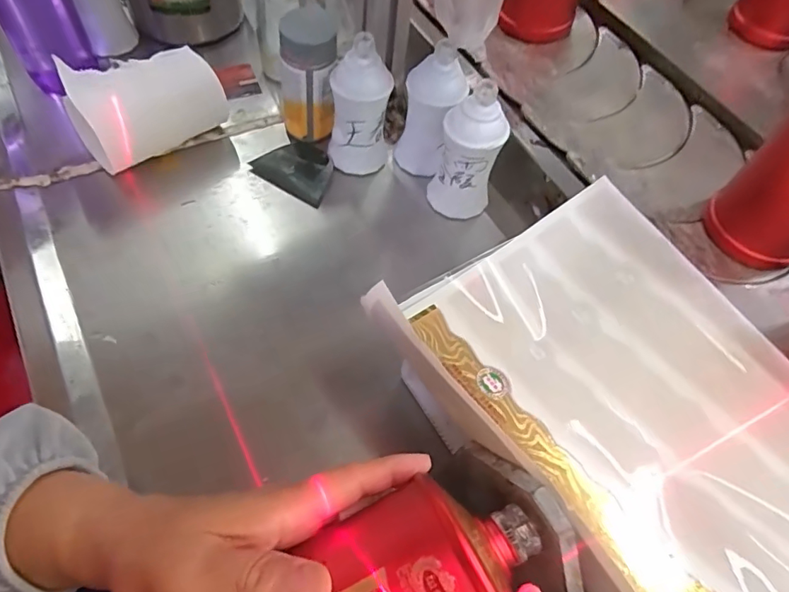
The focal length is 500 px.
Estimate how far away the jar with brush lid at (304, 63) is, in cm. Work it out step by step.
Endpoints: (308, 0), (312, 143)
Real size ≈ 13.8 cm
Size in pixels = √((312 − 308)² + (143 − 0)²) = 143 px
Distance = focal length × real size / size in pixels = 500 × 13.8 / 143 = 48.3 cm
